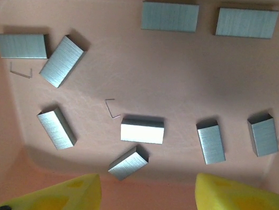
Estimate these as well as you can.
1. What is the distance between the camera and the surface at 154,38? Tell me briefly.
0.104 m from the camera.
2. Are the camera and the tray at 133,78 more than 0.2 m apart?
no
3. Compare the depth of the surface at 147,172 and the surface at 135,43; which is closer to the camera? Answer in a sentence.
The surface at 135,43 is closer to the camera.
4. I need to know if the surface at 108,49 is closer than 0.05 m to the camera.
no
